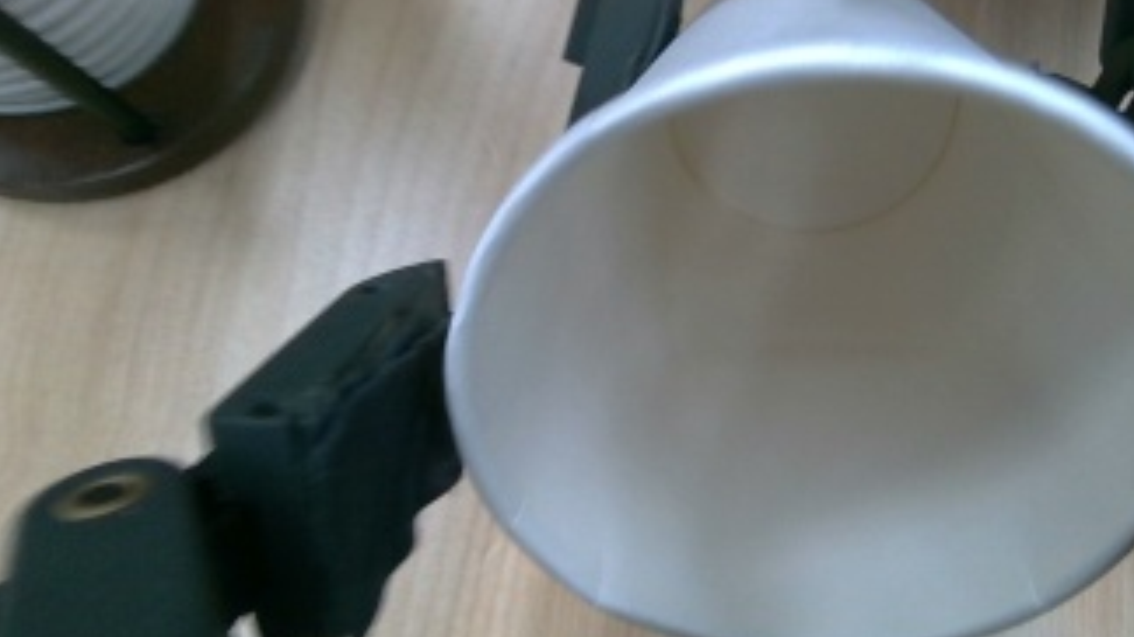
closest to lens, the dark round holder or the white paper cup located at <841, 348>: The white paper cup.
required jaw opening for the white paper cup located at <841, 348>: 7 cm.
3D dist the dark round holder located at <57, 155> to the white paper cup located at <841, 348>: 18 cm.
